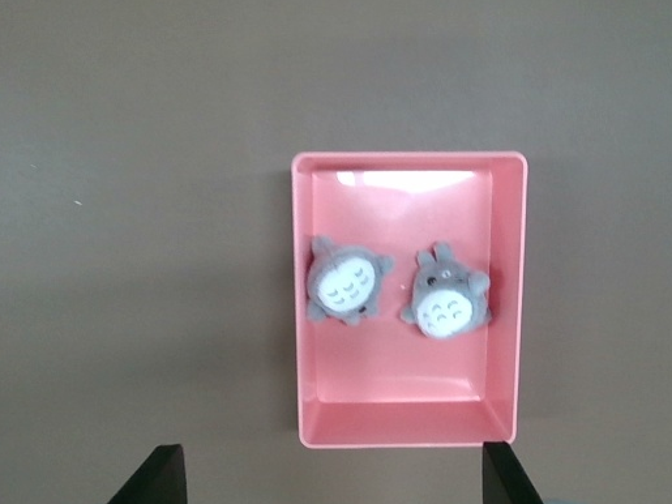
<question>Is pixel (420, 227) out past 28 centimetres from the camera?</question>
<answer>yes</answer>
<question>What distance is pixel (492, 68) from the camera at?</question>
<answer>58.6 centimetres</answer>
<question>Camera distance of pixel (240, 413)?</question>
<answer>65.6 centimetres</answer>
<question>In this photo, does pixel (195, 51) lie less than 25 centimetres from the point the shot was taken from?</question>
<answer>no</answer>
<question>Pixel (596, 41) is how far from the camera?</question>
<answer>57.5 centimetres</answer>
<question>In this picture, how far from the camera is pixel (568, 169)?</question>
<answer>59.5 centimetres</answer>
